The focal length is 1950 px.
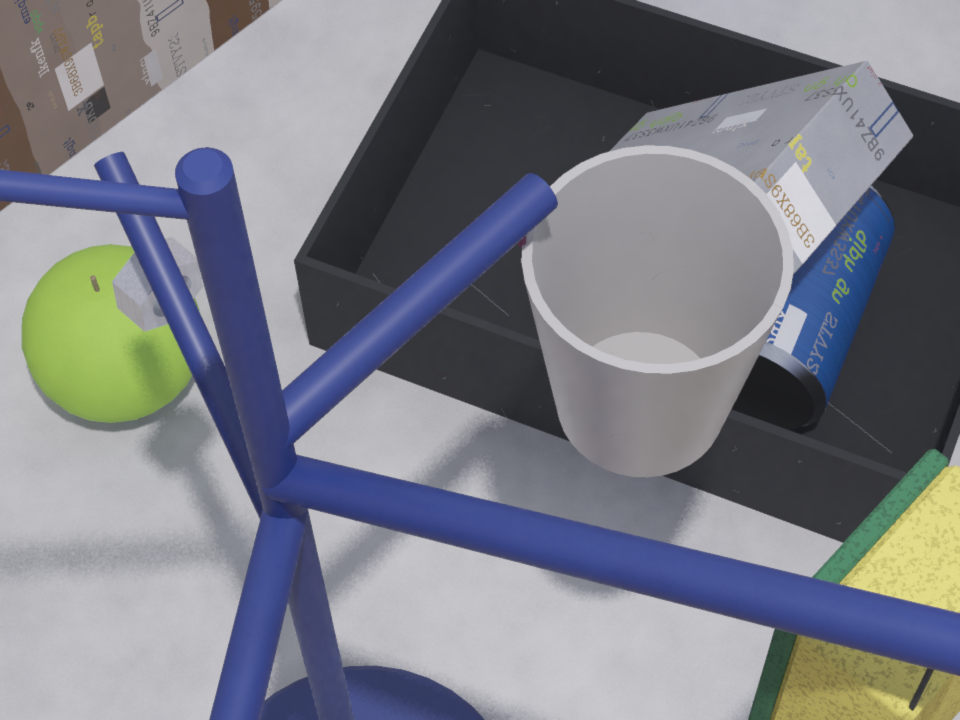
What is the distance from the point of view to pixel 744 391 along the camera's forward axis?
0.88 metres

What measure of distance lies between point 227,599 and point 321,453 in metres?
0.08

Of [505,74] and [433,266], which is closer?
[433,266]

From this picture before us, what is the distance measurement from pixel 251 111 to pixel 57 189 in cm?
61.3

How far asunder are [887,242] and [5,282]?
42.8cm

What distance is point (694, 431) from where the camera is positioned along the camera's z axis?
0.60 metres

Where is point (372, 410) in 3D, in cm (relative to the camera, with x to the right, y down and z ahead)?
(-5.1, 2.4, 92.5)

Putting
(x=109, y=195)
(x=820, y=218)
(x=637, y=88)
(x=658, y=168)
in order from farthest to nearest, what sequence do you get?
(x=637, y=88), (x=820, y=218), (x=658, y=168), (x=109, y=195)

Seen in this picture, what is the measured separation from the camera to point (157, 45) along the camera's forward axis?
1417 mm

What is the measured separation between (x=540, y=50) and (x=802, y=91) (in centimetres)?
20.4

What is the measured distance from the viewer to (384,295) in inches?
34.30

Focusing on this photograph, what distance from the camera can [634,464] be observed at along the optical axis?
61.5 cm

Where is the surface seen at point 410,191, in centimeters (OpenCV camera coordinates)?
(-3.5, -8.5, 98.4)

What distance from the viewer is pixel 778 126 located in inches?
32.39

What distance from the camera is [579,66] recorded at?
1006mm

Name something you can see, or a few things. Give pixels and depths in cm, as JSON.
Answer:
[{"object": "cup", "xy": [654, 298], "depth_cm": 63.4}]

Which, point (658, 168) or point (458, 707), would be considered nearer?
point (658, 168)

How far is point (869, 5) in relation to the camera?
1.04 m
